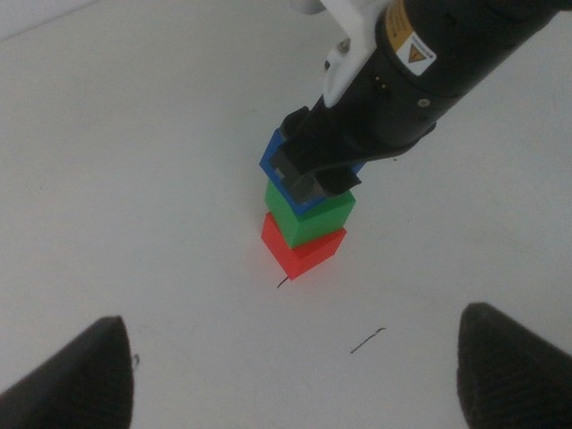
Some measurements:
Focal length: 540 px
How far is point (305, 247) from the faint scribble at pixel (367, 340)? 98 mm.
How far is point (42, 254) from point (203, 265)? 139 mm.
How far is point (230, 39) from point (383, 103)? 374 mm.
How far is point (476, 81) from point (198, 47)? 411 mm.
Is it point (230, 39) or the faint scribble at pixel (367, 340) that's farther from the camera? Point (230, 39).
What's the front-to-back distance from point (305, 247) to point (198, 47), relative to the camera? 161 mm.
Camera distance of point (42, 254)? 471 mm.
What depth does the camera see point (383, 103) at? 286 mm.
